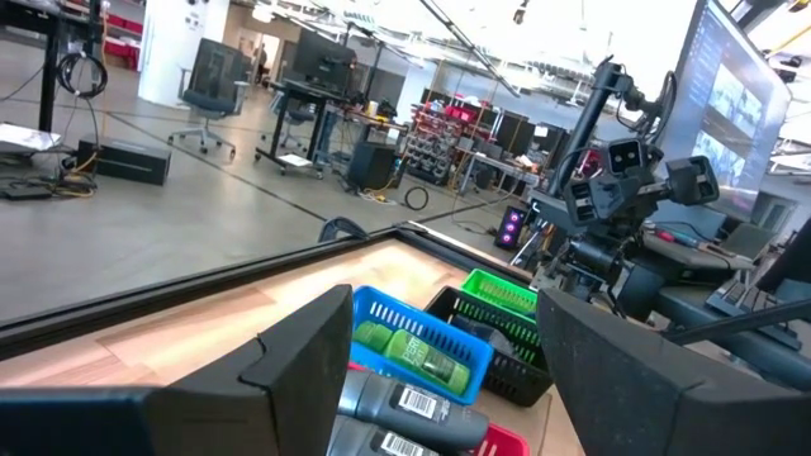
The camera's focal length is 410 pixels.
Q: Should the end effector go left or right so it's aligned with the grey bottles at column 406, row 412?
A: Left.
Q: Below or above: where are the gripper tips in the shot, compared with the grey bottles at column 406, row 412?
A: Above.
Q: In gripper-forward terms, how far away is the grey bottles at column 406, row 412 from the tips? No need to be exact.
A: 11 centimetres.
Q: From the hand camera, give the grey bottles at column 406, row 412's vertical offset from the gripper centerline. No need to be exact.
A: 14 centimetres down.
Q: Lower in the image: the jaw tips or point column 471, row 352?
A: Point column 471, row 352.
